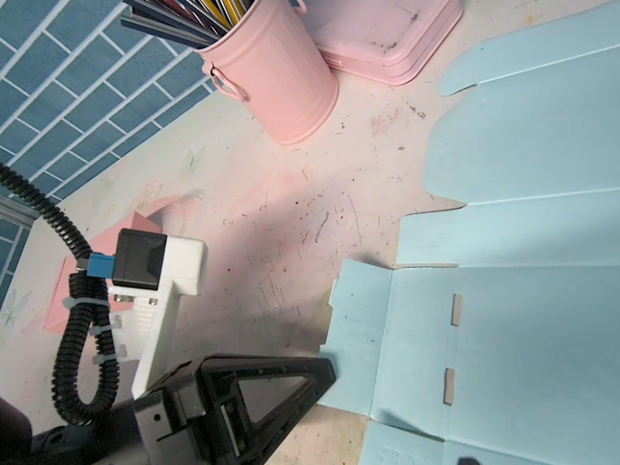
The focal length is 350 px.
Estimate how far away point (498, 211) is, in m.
0.23
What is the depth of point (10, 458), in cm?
15.4
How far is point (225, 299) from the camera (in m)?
0.35
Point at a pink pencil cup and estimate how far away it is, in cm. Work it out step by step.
Pixel: (266, 67)
Edges: (238, 20), (332, 107)
Size in the image = √((332 - 238)² + (107 - 20)²) = 128 px
Actual size ≈ 11.4 cm
Distance from the camera = focal length × actual size / size in the image = 350 × 11.4 / 128 = 31.2 cm
